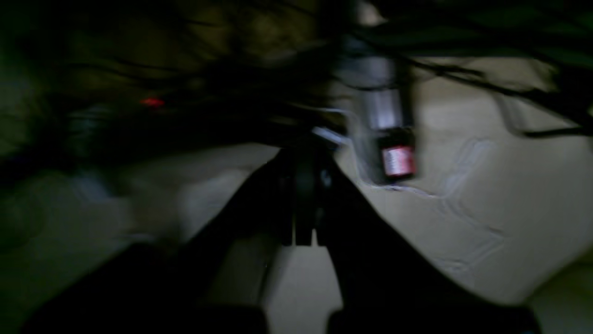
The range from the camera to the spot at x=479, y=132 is 23.2cm.
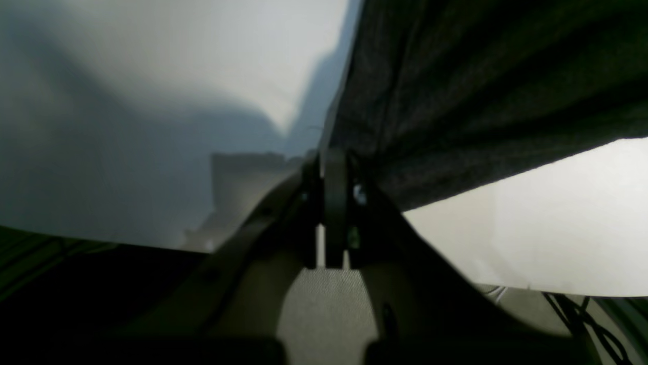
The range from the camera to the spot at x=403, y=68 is 12.1cm.
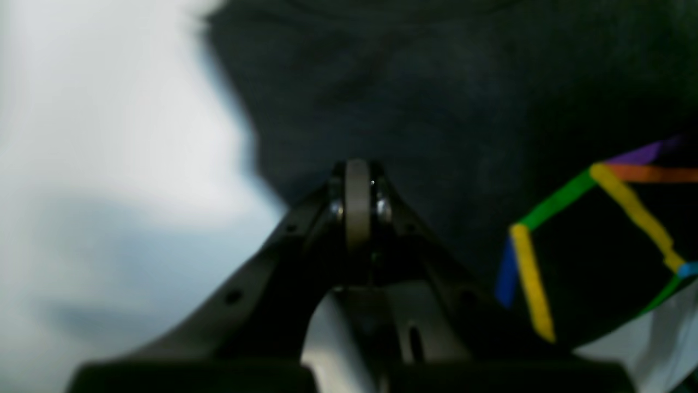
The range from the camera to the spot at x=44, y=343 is 19.1cm.
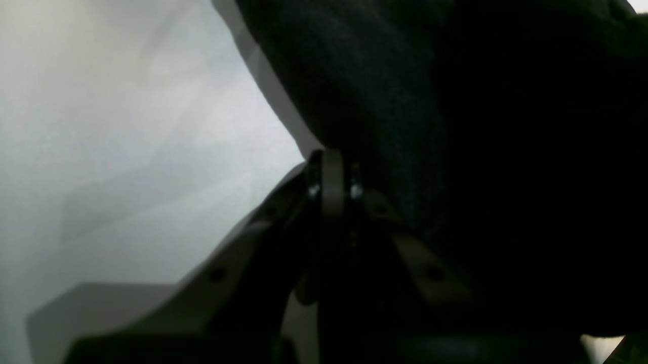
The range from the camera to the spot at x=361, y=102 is 11.3cm.
